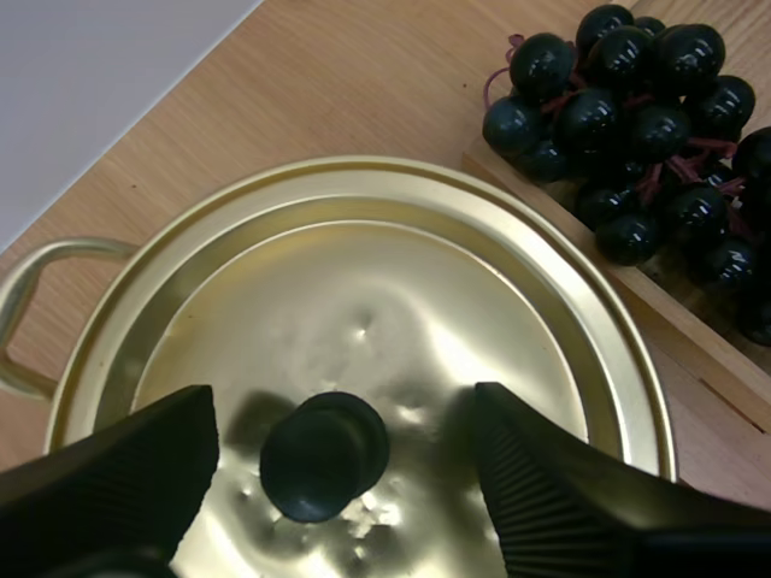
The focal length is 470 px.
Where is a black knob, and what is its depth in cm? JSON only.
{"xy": [322, 455], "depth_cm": 9.9}
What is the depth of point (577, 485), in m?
0.07
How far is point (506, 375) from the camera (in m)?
0.13
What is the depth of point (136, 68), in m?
0.25
